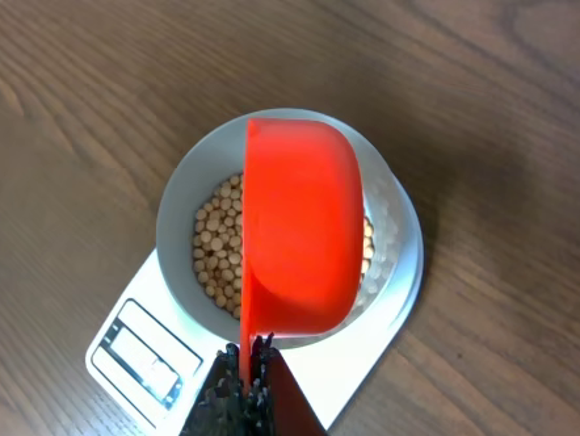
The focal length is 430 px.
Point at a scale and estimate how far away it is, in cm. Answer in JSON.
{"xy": [151, 353], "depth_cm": 27.5}
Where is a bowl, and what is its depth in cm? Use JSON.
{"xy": [211, 162], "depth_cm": 23.6}
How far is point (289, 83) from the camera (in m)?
0.310
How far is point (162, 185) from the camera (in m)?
0.322
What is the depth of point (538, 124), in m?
0.256
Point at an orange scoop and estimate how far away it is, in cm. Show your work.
Pixel: (302, 188)
Opposite edges: (300, 335), (305, 121)
Apparent size = √((305 − 300)² + (335 − 121)²) = 214 px
True size ≈ 5.1 cm
Distance = focal length × true size / apparent size = 430 × 5.1 / 214 = 10.2 cm
